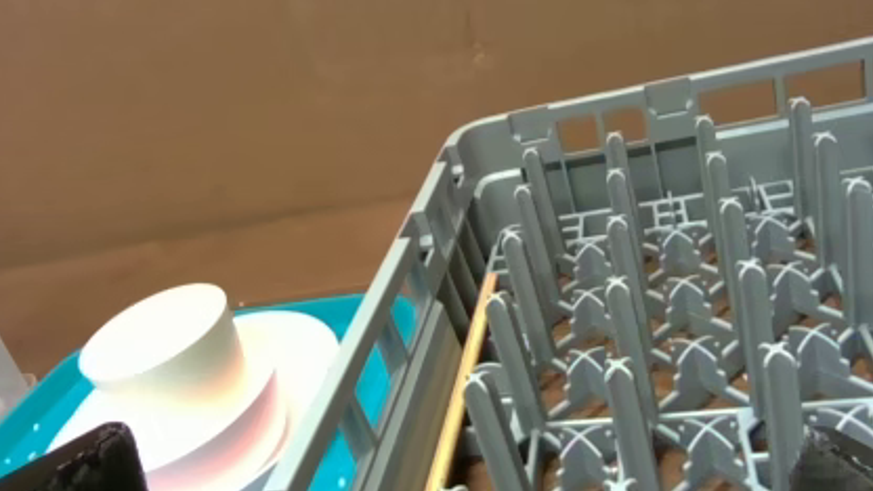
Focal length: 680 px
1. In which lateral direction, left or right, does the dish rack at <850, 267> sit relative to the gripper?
right
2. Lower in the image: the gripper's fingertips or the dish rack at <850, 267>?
the gripper's fingertips
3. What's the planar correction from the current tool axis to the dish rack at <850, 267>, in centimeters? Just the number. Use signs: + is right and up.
[18.2, -8.7]
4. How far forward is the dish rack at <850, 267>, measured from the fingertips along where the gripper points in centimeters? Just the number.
21.1
